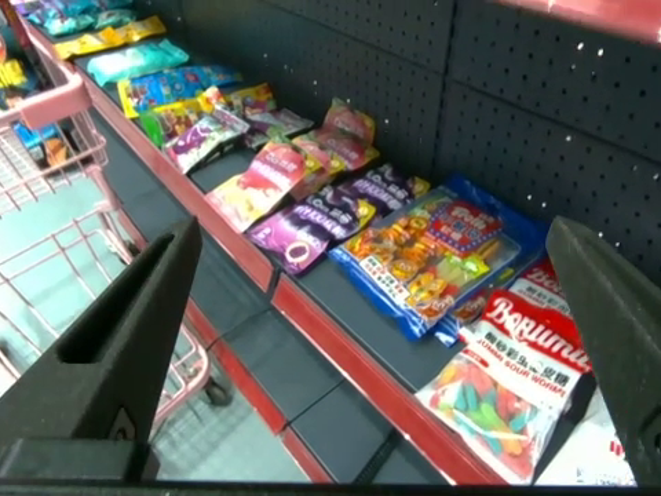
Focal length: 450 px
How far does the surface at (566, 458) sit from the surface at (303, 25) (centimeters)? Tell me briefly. Somewhere around 73.9 cm.
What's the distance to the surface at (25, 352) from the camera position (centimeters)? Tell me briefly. Looks like 111.9 cm.
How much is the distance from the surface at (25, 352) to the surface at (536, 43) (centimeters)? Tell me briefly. The distance is about 124.8 cm.
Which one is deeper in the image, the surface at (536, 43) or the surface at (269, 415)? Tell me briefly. My answer is the surface at (269, 415).
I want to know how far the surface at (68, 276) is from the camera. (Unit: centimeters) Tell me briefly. It's 130.9 cm away.
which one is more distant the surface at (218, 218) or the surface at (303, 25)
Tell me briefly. The surface at (303, 25) lies farther out.
